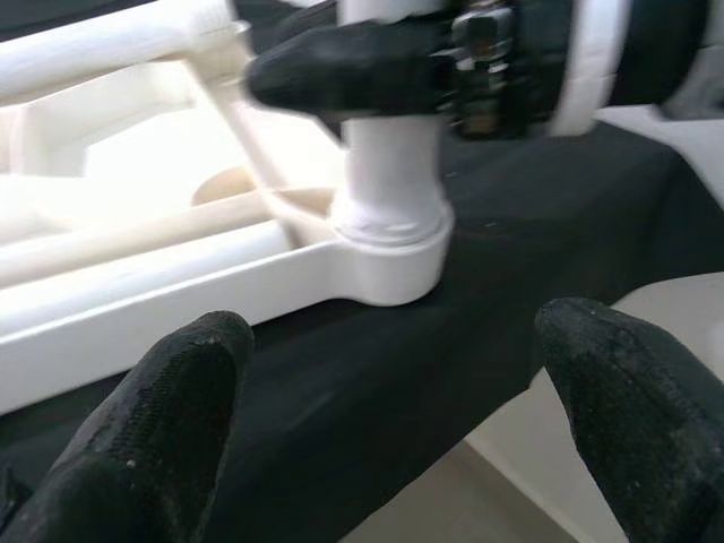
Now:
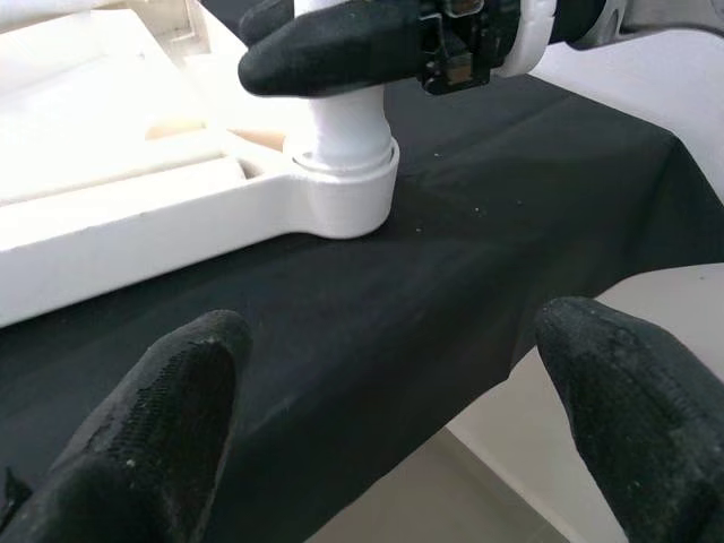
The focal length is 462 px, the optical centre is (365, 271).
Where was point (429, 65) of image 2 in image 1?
moved
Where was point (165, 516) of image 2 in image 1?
on the gripper
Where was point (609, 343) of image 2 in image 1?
on the gripper
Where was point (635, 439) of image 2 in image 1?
on the gripper
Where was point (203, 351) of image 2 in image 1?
on the gripper
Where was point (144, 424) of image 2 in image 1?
on the gripper
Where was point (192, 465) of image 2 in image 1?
on the gripper
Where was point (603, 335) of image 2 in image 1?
on the gripper
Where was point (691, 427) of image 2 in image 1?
on the gripper
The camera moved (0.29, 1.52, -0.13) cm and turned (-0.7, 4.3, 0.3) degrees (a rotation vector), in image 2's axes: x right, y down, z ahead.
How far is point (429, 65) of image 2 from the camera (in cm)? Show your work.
In image 1: it moved, so can't triangulate
Depth by eye ≈ 14.5 cm
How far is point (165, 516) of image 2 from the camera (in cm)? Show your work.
In image 1: it moves with the camera, so can't triangulate
Depth by eye ≈ 6.4 cm
